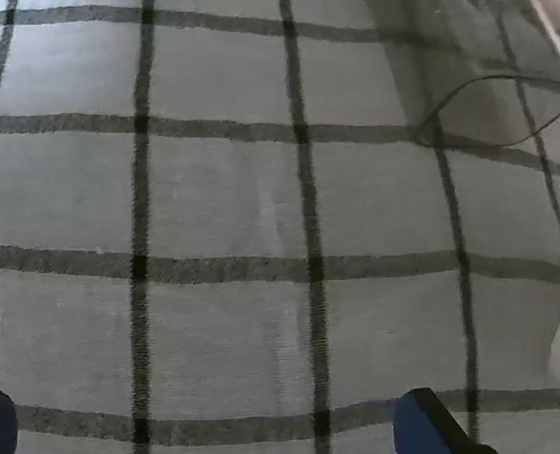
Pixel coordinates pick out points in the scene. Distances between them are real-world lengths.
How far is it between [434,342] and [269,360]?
62mm

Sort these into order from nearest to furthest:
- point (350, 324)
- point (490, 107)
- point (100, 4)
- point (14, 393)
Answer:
1. point (14, 393)
2. point (350, 324)
3. point (100, 4)
4. point (490, 107)

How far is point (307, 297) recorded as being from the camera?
6.62 inches

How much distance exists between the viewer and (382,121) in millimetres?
198

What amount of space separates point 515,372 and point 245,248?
11.8 centimetres

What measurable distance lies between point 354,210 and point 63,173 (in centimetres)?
10.7

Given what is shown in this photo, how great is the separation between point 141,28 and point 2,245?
10.6cm

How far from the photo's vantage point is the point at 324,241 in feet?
0.577

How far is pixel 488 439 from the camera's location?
16.5 cm

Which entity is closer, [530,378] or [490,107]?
[530,378]

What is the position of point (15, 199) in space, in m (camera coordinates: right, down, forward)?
(-0.093, -0.011, 0.158)

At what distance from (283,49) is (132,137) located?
0.074 metres

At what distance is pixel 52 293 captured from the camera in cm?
15.1

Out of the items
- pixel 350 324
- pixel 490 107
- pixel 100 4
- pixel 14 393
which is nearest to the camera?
pixel 14 393

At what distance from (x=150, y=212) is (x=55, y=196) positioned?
0.035 metres

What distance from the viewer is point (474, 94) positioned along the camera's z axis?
0.214 m

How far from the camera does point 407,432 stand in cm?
10.3

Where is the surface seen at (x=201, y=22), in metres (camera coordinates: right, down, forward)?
(-0.031, -0.087, 0.196)

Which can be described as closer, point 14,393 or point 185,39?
point 14,393

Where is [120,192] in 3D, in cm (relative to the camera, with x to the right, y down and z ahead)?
(-5.5, -1.2, 16.6)

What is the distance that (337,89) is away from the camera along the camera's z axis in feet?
0.651

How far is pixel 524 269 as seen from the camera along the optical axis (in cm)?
19.1
